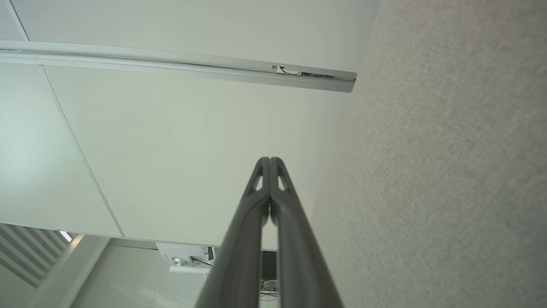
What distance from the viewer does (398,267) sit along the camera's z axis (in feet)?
0.648

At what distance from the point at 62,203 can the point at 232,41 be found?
1.166 m

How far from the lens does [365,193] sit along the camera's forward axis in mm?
273

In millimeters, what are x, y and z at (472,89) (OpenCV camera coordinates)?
(140, -44, 140)

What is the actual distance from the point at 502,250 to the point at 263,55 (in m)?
0.635

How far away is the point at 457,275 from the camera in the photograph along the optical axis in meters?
0.140

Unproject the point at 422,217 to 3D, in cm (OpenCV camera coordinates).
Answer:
(12.7, 5.6, 17.4)

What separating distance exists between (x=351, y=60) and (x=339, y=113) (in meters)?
0.171

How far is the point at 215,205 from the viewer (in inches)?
39.37

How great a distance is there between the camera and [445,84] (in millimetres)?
164

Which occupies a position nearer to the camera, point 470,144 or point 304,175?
point 470,144

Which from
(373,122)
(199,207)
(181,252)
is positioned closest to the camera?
(373,122)

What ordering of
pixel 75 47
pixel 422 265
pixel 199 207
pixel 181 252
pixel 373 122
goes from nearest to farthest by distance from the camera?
pixel 422 265
pixel 373 122
pixel 75 47
pixel 199 207
pixel 181 252

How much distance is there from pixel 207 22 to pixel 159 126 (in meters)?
0.403

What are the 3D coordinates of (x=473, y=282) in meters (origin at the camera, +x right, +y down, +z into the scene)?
(0.131, 0.085, 0.128)

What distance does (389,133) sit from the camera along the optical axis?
23.5cm

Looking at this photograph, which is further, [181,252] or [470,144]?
[181,252]

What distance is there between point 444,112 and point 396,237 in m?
0.124

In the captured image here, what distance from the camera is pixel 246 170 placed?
34.32 inches

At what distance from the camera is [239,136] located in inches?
30.87

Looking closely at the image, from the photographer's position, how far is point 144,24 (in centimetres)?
57.9

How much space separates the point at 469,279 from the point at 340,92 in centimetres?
62.0
